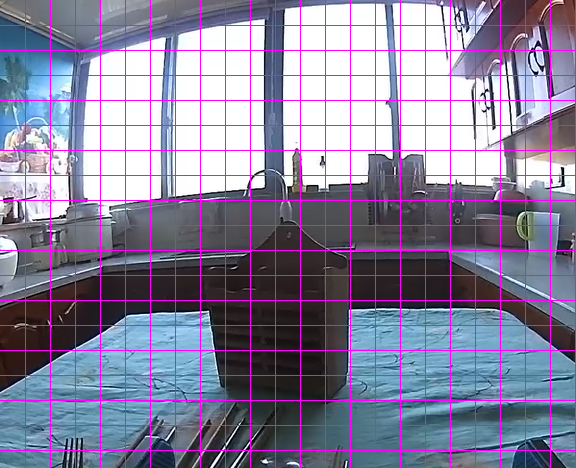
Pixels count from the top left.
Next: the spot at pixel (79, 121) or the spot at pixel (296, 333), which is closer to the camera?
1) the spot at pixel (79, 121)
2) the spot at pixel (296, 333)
2) the spot at pixel (296, 333)
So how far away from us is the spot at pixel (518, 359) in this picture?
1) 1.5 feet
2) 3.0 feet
1) 1.5 feet
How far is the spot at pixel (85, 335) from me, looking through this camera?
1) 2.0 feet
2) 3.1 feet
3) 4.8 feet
3) 4.8 feet
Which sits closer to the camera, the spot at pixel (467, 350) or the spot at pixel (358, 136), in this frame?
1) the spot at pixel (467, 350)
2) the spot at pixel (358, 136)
1) the spot at pixel (467, 350)
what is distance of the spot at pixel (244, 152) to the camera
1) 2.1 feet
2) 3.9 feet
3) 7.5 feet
3) 7.5 feet
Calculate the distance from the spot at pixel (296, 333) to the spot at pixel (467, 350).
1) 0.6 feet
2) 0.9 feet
2) 0.9 feet
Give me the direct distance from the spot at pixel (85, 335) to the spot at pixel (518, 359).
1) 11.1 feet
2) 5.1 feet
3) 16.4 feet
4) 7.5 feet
2) 5.1 feet
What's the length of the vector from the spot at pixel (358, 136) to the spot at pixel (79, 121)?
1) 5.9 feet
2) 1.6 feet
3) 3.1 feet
1) 5.9 feet
